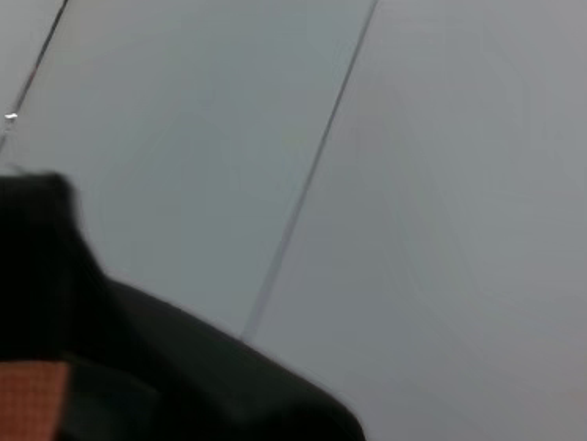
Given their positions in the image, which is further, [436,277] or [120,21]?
[120,21]

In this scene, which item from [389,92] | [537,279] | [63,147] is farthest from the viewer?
[63,147]

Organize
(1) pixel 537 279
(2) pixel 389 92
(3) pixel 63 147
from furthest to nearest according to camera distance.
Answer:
(3) pixel 63 147, (2) pixel 389 92, (1) pixel 537 279

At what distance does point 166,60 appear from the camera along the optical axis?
2.856 feet

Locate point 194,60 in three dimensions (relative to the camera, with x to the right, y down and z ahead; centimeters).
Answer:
(-8.9, -14.4, 85.1)

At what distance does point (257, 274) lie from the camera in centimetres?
73.8

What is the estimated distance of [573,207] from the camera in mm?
619

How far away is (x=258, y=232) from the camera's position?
75.1cm

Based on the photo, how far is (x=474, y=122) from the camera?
0.678 meters

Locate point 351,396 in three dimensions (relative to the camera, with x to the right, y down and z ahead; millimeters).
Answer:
(40, 120, 660)

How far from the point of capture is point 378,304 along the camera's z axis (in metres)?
0.672

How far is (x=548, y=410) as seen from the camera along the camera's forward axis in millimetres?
587

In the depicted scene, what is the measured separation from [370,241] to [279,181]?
0.104 m

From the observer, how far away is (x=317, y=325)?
69.4 cm

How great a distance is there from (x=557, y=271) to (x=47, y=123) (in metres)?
0.539

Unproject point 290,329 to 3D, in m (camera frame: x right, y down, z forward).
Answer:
(-0.002, 0.080, 0.705)

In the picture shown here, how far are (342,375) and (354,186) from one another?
14.1 cm

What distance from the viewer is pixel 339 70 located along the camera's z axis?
2.495 ft

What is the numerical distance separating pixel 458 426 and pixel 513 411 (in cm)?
3.7

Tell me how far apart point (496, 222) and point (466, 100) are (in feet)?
0.327

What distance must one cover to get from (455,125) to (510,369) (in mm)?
181

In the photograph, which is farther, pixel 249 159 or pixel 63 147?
pixel 63 147

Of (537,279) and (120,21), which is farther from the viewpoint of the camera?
(120,21)
